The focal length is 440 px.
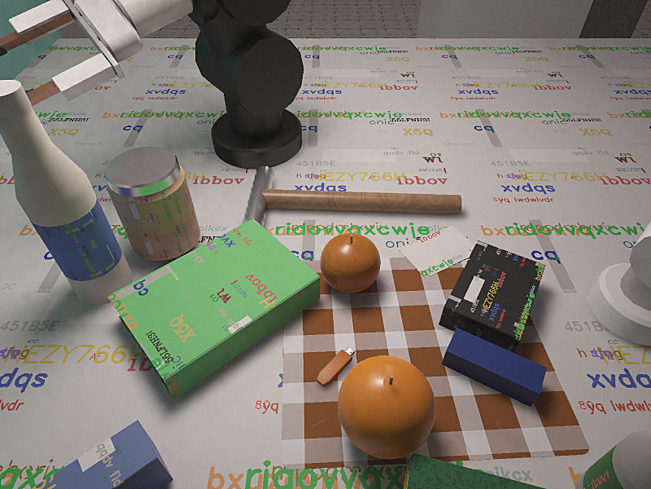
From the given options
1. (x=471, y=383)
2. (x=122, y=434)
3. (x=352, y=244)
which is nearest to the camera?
(x=122, y=434)

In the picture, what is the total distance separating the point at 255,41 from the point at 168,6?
10.5cm

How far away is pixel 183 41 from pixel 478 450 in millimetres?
1006

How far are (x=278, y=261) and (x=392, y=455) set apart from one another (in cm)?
22.5

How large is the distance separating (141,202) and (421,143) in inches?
17.26

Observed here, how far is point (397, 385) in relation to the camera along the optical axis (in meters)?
0.336

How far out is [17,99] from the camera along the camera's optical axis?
1.113ft

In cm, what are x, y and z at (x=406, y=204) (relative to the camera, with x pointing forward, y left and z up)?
(57.0, -10.4, 5.2)

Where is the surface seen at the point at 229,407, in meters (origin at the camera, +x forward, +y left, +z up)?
(0.400, 0.086, -0.147)

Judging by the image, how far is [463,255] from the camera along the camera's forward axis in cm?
53.1

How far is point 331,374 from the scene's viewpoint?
41.4cm

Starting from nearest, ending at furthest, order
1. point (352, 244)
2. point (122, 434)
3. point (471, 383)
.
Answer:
point (122, 434), point (471, 383), point (352, 244)

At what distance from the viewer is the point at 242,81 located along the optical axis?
55.7 centimetres

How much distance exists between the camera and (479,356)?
0.408m

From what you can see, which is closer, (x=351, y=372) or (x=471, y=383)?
(x=351, y=372)

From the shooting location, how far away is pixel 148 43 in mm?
1000

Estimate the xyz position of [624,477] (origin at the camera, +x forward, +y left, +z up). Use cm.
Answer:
(29.1, -19.6, -15.2)

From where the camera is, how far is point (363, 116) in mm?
769

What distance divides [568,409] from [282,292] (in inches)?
11.15

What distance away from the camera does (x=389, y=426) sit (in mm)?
324

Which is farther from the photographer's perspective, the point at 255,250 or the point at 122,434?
the point at 255,250

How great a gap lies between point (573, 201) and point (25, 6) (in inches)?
42.76
